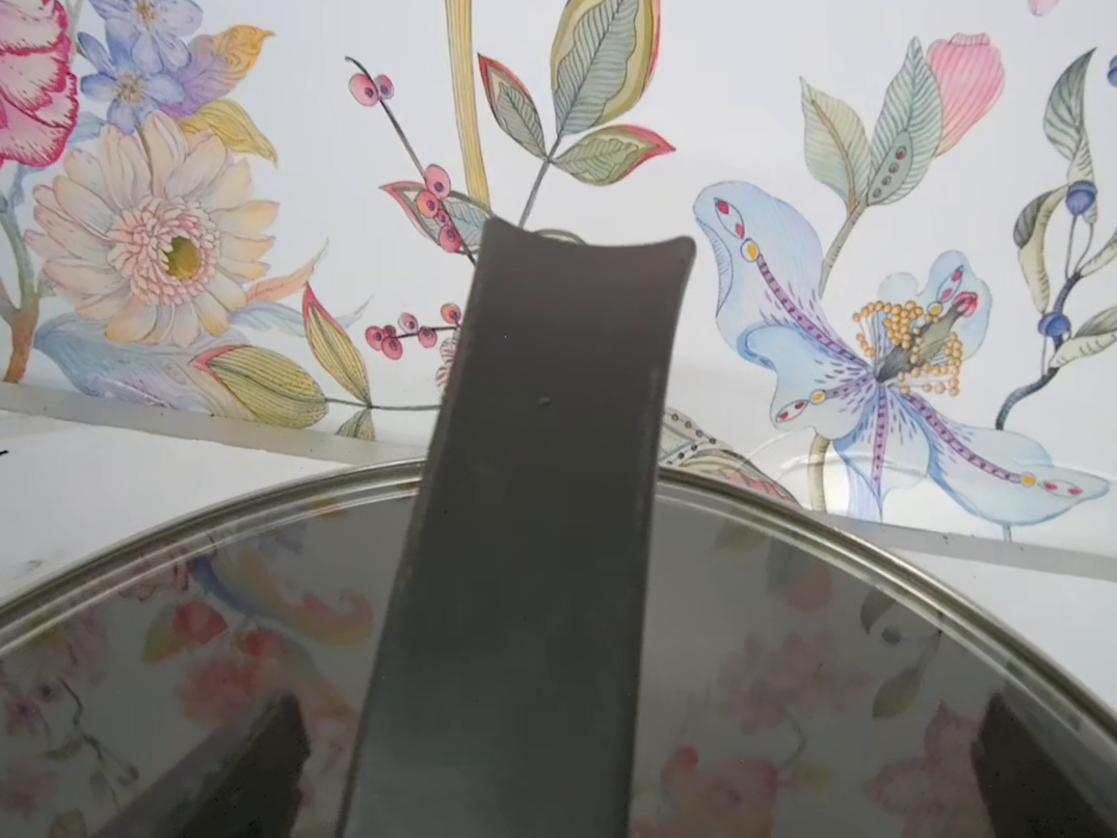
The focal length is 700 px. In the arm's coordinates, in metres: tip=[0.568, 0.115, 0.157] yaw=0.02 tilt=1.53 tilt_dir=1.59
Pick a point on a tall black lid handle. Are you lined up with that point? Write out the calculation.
Tall black lid handle: pixel (528, 549)
Going straight down, the gripper lands at: (643, 734)
Error right in the image ≈ -0.016 m
Error up in the image ≈ 0.004 m
Image right, in the arm's axes = (cos(yaw), sin(yaw)) = (cos(0.02), sin(0.02)) = (1.000, 0.020)
Image up, in the arm's axes = (-sin(yaw), cos(yaw)) = (-0.020, 1.000)
Move = error right × image right + error up × image up = -0.016 × (1.000, 0.020) + 0.004 × (-0.020, 1.000) = (-0.016, 0.004) m
Target = tip + move = (0.568, 0.115) + (-0.016, 0.004) = (0.552, 0.119) m
Length of the move = √((-0.016)² + 0.004²) = 0.016 m
Lined up (within 0.02 m)? 0.016 < 0.02, so yes
